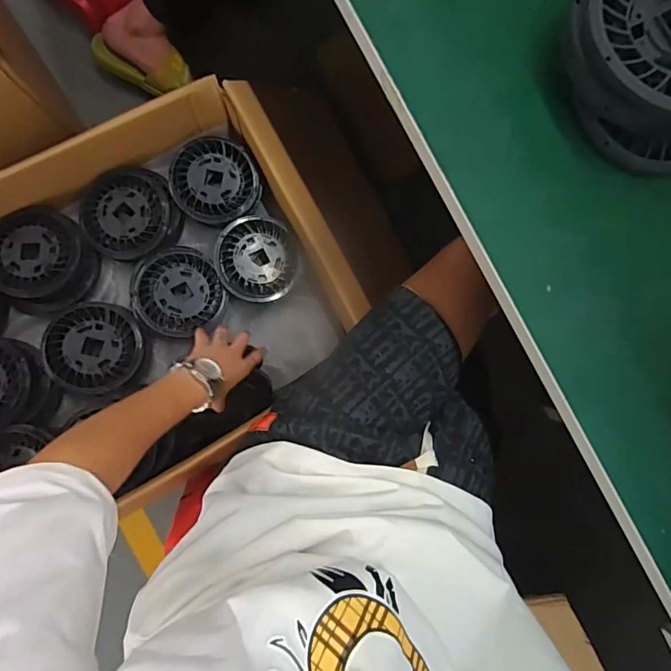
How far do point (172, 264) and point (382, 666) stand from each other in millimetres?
598

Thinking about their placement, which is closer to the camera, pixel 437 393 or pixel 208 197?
pixel 437 393

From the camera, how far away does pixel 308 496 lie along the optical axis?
431mm

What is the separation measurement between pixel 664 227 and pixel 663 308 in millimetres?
68

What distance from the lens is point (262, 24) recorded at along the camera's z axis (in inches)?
40.76

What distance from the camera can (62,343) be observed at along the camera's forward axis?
69.3cm

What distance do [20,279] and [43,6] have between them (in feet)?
2.96

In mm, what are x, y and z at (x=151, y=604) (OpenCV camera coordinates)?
(-154, 228, 400)

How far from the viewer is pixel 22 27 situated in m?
1.07

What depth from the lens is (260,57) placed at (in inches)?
42.72

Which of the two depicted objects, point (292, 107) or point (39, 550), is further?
point (292, 107)

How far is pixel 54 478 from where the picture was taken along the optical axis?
0.34 m

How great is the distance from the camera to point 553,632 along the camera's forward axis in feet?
2.29

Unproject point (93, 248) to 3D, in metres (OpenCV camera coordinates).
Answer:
(-0.381, -0.141, 0.733)

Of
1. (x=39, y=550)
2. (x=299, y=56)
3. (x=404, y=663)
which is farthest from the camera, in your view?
(x=299, y=56)

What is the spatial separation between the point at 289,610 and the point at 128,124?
0.68 metres

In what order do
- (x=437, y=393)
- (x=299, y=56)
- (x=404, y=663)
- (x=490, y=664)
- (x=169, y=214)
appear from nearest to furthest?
(x=404, y=663), (x=490, y=664), (x=437, y=393), (x=169, y=214), (x=299, y=56)

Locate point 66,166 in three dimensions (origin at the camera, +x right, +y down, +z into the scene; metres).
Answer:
(-0.399, -0.254, 0.688)

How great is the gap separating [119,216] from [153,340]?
201mm

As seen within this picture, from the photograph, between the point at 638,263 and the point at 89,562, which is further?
the point at 638,263

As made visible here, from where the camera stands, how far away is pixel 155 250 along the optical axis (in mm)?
709

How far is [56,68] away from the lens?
109.1 cm

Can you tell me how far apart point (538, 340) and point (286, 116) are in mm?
1090
